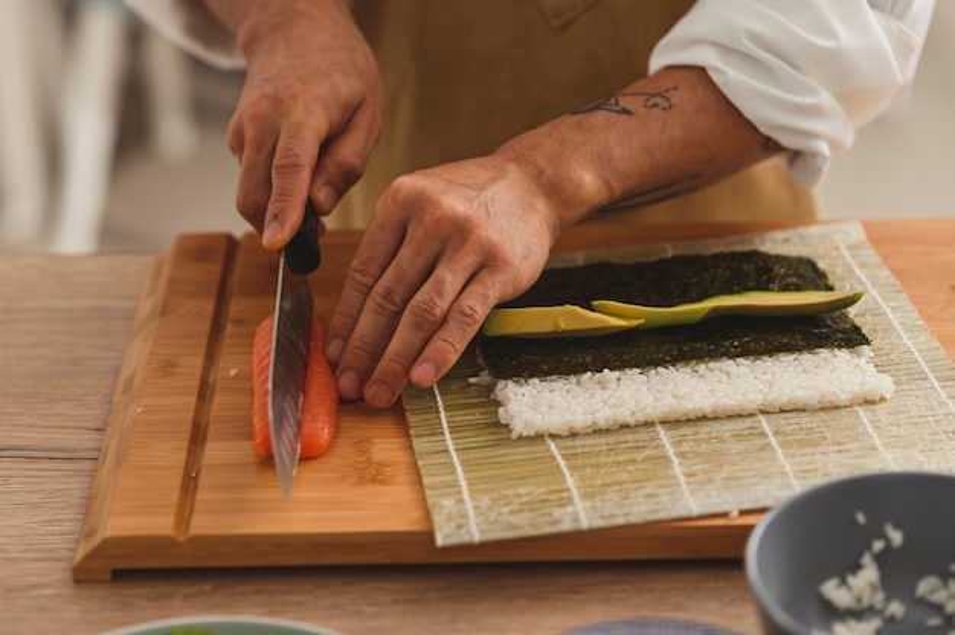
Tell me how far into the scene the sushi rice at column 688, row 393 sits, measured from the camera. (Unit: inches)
36.2 inches.

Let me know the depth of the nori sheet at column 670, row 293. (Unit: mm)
1011 millimetres.

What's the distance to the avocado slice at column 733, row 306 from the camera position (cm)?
96.3 centimetres.

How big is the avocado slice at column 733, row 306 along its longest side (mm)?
128 millimetres.

